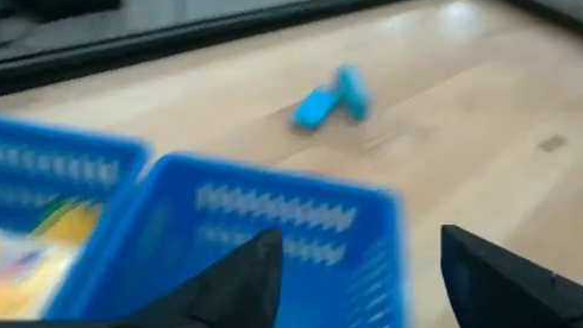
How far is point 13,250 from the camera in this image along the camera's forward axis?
0.496ft

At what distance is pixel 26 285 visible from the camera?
14.3 cm

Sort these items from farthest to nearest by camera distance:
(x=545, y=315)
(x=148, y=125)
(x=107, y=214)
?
(x=148, y=125)
(x=107, y=214)
(x=545, y=315)

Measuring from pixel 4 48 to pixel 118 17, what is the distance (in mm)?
570

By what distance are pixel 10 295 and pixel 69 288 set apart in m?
0.025

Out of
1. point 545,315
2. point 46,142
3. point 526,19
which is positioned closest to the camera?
point 545,315

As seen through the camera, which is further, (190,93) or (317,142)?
(190,93)

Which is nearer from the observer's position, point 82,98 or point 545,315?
point 545,315

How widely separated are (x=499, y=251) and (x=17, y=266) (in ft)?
0.527

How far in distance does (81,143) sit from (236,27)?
0.780 feet

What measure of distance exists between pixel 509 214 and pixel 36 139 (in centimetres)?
28.4

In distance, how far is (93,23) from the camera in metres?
2.132

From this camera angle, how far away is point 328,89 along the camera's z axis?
0.325 m

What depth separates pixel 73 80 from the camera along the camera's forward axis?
314 mm

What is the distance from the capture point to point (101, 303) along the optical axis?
0.142 m

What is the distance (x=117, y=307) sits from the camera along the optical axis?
0.505ft

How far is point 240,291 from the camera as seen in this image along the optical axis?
0.071 meters

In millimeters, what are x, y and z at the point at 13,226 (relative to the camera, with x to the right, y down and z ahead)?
(-144, 33, 211)

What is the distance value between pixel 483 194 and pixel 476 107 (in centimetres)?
11.9

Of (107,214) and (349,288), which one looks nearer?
(107,214)

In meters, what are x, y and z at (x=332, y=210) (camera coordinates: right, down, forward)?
(0.020, 0.023, 0.187)

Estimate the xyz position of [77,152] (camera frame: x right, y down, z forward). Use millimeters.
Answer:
(-100, -5, 190)

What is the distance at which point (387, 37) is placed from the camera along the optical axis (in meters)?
0.440
